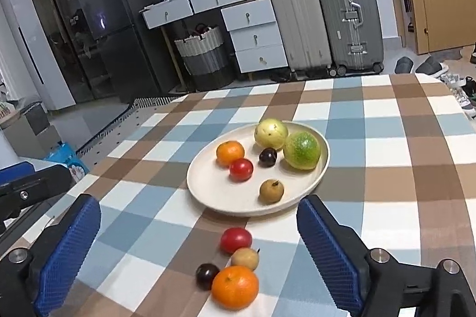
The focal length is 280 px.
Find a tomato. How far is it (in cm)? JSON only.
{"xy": [235, 238], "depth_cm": 26.7}
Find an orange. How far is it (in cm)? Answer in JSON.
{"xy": [235, 288], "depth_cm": 20.8}
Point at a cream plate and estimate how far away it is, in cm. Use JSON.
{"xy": [209, 183], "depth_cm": 39.8}
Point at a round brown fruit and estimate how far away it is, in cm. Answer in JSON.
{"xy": [273, 189], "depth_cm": 31.1}
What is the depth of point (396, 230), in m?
0.220
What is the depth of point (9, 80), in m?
2.955
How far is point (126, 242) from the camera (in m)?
0.340
